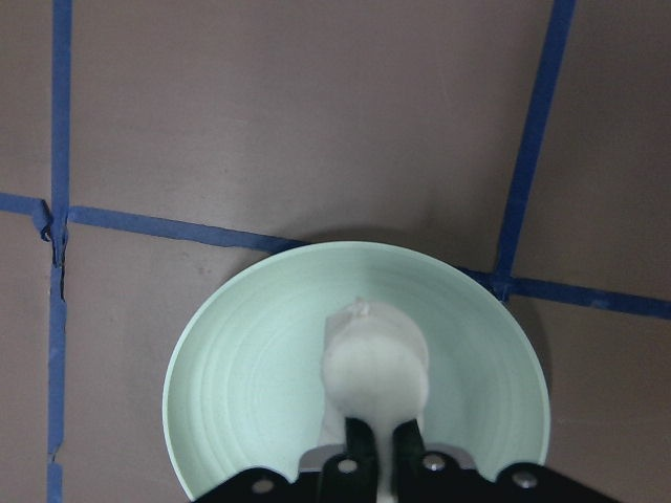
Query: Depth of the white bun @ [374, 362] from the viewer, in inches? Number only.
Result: 6.1
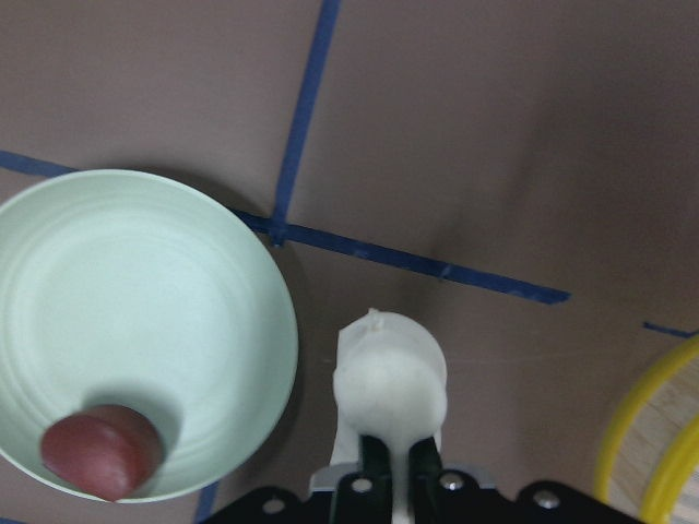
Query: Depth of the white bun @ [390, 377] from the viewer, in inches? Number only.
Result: 6.1
